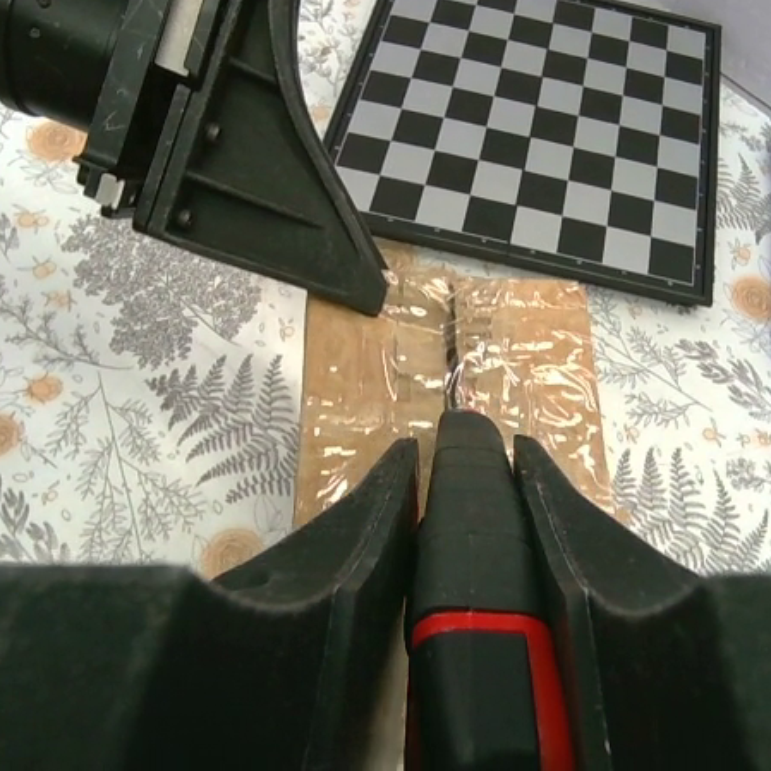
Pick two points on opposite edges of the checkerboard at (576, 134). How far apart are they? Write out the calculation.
True size ≈ 31.0 cm
Edge pixels: (347, 84), (713, 165)
Size in pixels = √((713 − 347)² + (165 − 84)²) = 375 px
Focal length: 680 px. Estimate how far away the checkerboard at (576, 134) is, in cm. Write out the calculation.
Depth = focal length × true size / size in pixels = 680 × 31.0 / 375 = 56.2 cm
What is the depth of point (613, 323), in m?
0.51
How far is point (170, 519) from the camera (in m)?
0.42
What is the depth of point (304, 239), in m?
0.24
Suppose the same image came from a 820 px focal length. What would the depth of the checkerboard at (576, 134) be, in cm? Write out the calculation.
Depth = focal length × true size / size in pixels = 820 × 31.0 / 375 = 67.8 cm
